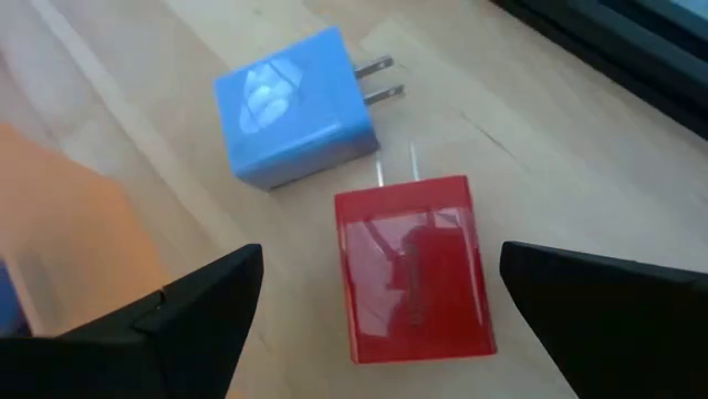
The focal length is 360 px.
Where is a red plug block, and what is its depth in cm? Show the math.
Location: (415, 266)
Opposite edges: (404, 183), (424, 359)
Apparent span = √((424 - 404)² + (359 - 183)²) = 177 px
Physical span ≈ 5.5 cm
Depth = focal length · physical span / apparent span = 360 · 5.5 / 177 = 11.2 cm
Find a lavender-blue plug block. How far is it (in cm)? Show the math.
Location: (294, 105)
Opposite edges: (288, 48), (330, 166)
Apparent span = √((330 - 288)² + (166 - 48)²) = 125 px
Physical span ≈ 4.8 cm
Depth = focal length · physical span / apparent span = 360 · 4.8 / 125 = 13.8 cm
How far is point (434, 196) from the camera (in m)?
0.116
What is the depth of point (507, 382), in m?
0.124
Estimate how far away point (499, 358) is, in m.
0.126
